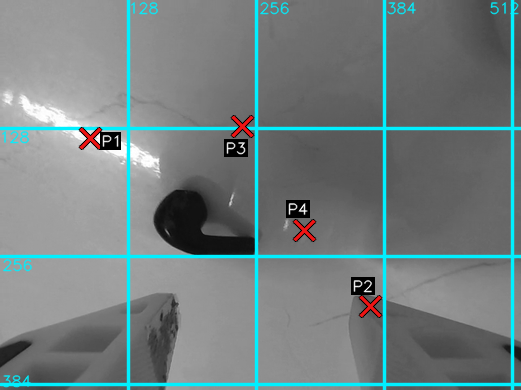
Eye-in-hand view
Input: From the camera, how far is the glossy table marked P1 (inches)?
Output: 3.6 inches
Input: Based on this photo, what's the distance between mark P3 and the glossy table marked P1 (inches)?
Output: 1.7 inches
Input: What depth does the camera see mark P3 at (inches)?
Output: 3.4 inches
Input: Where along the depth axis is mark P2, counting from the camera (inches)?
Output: 3.2 inches
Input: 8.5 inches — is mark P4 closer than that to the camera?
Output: Yes
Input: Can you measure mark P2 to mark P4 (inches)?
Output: 1.2 inches
